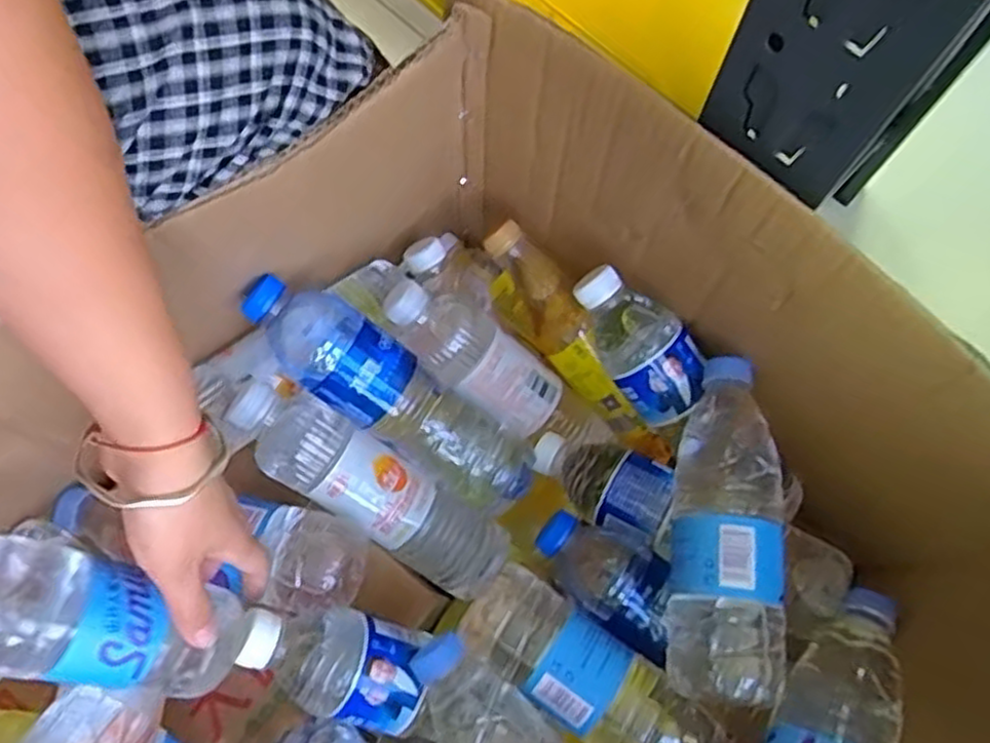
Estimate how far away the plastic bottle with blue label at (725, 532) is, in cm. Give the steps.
Opposite edges: (725, 354), (725, 705)
True span ≈ 21.8 cm
Span in the image = 705 − 354 = 351 px
Focal length ≈ 750 px
Distance = focal length × true span / span in the image = 750 × 21.8 / 351 = 46.6 cm
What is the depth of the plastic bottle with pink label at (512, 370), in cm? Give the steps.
Opposite edges: (402, 276), (590, 443)
True span ≈ 19.1 cm
Span in the image = √((590 − 402)² + (443 − 276)²) = 251 px
Distance = focal length × true span / span in the image = 750 × 19.1 / 251 = 57.1 cm
